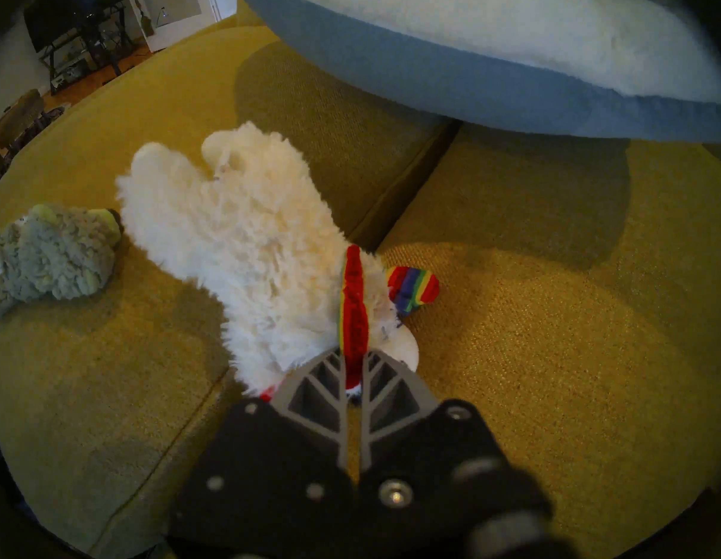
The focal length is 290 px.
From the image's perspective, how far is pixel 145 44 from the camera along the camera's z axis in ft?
8.159

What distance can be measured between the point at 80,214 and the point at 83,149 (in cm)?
22.0

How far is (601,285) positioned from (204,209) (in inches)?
8.47

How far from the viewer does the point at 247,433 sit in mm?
66

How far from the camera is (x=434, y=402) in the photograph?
0.268 feet

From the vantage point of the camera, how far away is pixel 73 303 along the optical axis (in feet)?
0.514

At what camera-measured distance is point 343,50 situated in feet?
0.527

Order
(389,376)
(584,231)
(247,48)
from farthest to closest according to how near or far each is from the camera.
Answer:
(247,48), (584,231), (389,376)

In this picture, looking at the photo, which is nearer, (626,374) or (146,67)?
(626,374)

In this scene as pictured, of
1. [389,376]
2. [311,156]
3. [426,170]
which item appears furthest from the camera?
[426,170]

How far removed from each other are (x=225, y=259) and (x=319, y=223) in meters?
0.046

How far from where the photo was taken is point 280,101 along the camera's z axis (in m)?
0.258

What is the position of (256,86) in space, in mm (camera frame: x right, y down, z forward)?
(-108, -202, 275)

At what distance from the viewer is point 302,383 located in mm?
91

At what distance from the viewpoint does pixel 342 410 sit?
3.24 inches

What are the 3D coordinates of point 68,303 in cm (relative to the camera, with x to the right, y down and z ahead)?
(-19.3, 1.7, 15.7)

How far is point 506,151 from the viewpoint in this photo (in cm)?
21.6

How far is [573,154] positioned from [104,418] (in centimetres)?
36.7

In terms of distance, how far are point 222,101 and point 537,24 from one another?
0.281 meters

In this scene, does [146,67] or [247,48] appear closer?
[247,48]

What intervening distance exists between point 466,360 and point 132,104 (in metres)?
0.452

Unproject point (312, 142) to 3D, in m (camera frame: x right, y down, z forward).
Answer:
(-0.040, -0.114, 0.234)

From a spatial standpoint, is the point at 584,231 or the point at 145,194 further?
the point at 584,231
